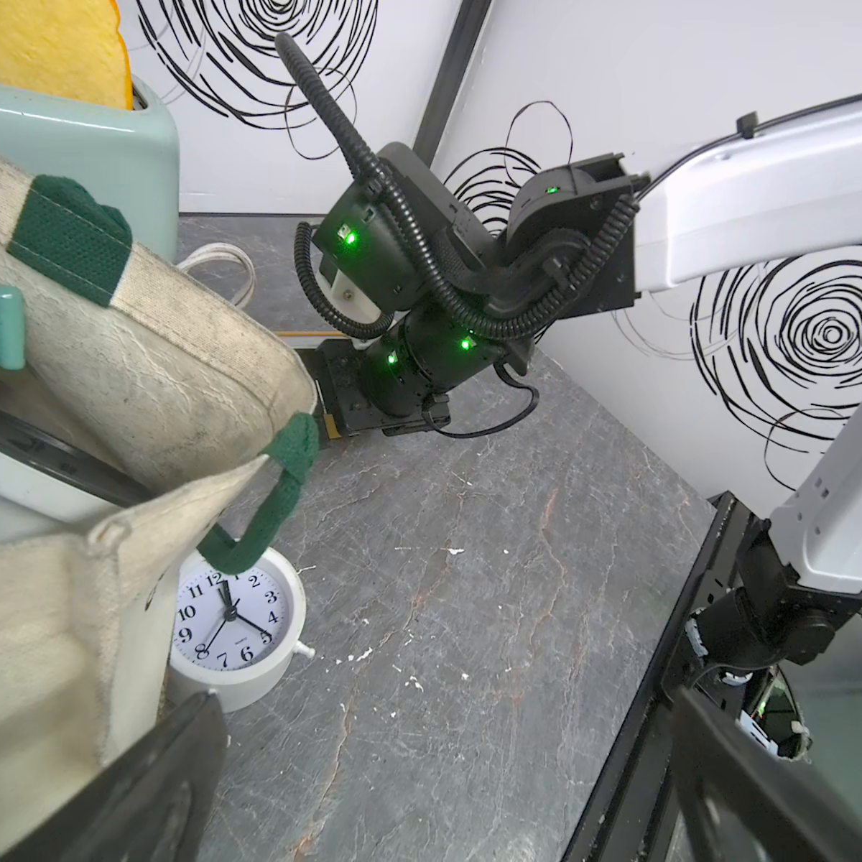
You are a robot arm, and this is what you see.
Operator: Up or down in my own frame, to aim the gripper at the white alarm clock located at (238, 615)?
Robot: down
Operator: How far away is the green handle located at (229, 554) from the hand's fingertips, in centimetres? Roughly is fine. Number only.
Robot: 15
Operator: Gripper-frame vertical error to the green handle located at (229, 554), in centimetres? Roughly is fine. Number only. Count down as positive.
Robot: 5
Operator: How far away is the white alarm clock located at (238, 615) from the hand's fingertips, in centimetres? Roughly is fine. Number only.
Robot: 24
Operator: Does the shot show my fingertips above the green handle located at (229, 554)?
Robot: no
